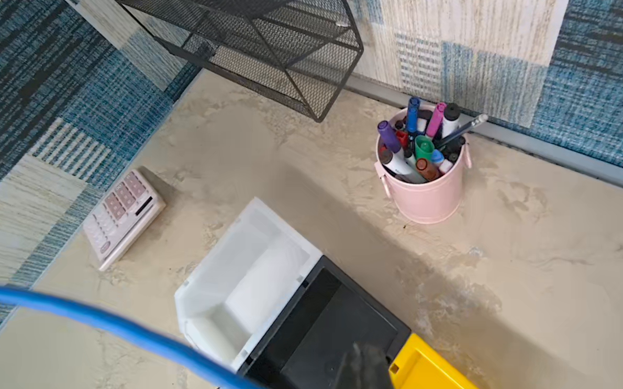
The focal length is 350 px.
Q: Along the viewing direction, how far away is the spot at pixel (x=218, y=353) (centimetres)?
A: 44.7 cm
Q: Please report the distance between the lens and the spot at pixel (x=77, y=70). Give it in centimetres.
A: 63.6 cm
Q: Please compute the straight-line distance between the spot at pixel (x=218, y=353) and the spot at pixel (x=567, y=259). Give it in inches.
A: 16.4 in
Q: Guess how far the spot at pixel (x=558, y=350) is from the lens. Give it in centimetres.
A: 34.4 cm
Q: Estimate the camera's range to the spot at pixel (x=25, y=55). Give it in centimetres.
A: 58.2 cm
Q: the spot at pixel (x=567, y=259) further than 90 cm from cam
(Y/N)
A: N
